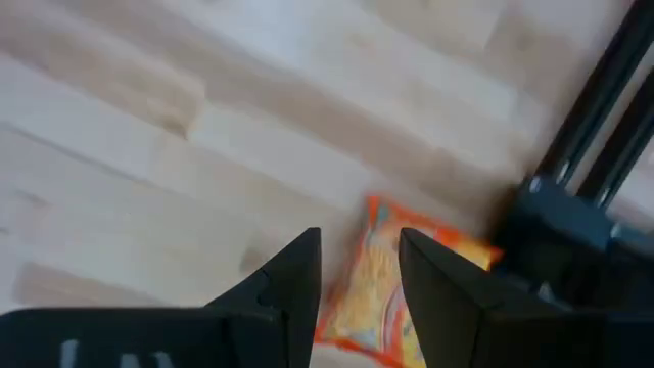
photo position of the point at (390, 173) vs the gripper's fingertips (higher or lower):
Higher.
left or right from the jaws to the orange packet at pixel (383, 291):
Right.
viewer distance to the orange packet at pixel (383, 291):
0.265 m.
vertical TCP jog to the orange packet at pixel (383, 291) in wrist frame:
Down: 0.116 m.
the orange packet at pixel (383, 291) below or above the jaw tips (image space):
Below.
